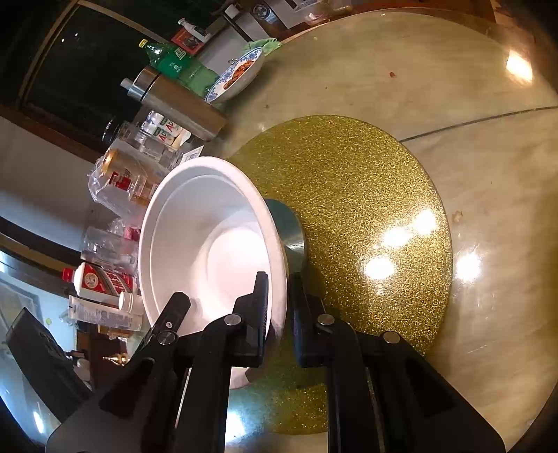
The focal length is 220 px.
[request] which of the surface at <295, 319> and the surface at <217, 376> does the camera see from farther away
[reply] surface at <295, 319>
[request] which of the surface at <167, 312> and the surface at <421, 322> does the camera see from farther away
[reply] surface at <167, 312>
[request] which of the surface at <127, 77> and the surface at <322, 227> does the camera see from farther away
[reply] surface at <127, 77>
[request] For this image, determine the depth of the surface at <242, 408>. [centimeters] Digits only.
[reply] 14.6
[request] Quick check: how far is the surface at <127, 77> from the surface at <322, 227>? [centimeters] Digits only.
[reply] 154.5
